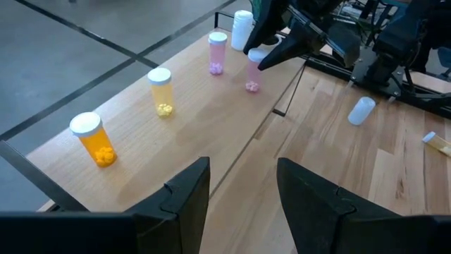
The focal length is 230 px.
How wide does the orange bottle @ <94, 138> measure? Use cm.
2.4 centimeters or so.
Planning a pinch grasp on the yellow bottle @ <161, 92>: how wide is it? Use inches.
I'd say 1.0 inches.
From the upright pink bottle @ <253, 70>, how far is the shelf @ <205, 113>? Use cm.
It comes to 10.9 centimeters.
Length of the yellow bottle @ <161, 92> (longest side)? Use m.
around 0.062 meters
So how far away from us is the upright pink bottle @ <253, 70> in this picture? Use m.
Approximately 0.353 meters.
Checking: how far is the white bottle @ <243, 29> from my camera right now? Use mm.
Looks like 395 millimeters.
